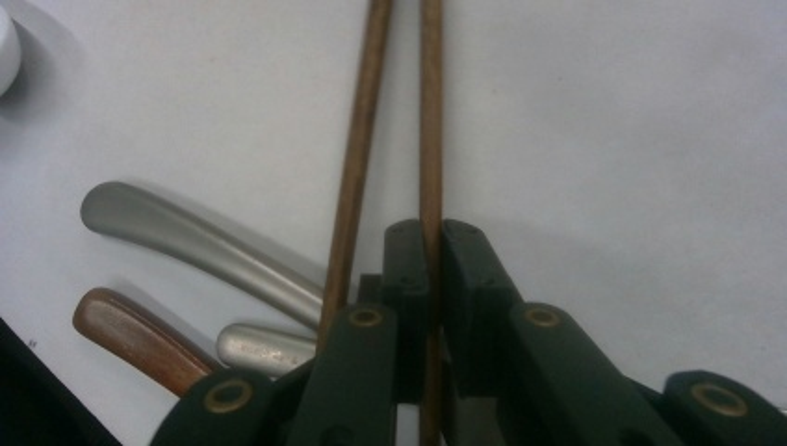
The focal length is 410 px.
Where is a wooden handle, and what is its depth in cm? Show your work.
Location: (114, 320)
Opposite edges: (131, 363), (159, 320)
Span in the image = sqrt((159 - 131)**2 + (363 - 320)**2) = 51 px
Physical span ~ 1.5 cm
Distance from the camera = focal length * physical span / span in the image = 410 * 1.5 / 51 = 12.1 cm
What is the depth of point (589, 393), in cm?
5.0
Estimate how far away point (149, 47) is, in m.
0.144
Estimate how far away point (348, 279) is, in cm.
11.5
